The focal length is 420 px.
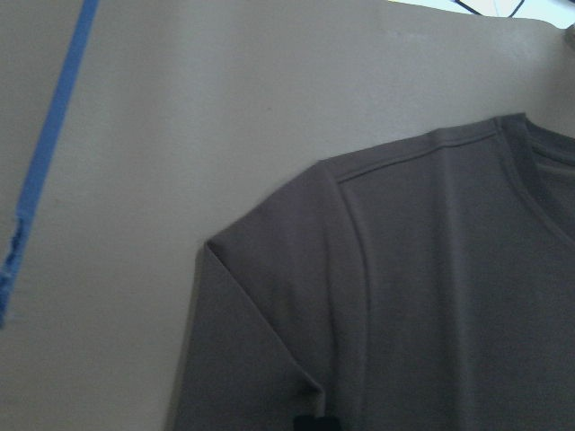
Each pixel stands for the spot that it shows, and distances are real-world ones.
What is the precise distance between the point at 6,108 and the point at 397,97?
0.786 ft

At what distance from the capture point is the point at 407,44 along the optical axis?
12.07 inches

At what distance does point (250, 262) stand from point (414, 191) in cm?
11.1

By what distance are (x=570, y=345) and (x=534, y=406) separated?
0.044 metres

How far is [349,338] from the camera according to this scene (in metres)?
0.216

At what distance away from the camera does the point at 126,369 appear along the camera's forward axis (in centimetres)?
19.3

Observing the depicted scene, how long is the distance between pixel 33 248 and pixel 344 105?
0.198 m

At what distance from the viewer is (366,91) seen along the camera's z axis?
0.283m

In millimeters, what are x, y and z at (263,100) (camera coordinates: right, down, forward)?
(-15, -75, 266)

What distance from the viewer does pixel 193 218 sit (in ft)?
0.745

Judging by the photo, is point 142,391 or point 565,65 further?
point 565,65

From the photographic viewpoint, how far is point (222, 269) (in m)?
0.218

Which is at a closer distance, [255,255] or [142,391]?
[142,391]

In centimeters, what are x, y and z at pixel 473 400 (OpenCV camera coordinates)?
(9.5, 9.3, 21.4)

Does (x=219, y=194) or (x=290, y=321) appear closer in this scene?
(x=290, y=321)

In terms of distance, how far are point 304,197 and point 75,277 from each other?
126mm

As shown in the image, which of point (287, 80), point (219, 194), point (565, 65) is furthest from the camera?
point (565, 65)

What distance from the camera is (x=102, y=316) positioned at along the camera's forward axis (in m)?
0.200

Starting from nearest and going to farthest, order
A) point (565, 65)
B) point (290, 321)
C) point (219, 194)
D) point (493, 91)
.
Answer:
point (290, 321) < point (219, 194) < point (493, 91) < point (565, 65)

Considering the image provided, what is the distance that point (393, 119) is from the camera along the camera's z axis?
0.277 metres

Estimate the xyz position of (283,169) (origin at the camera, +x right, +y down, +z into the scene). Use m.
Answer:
(-0.003, -0.029, 0.249)

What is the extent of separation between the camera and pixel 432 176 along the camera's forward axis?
26.3 centimetres

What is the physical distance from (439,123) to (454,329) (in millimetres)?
137
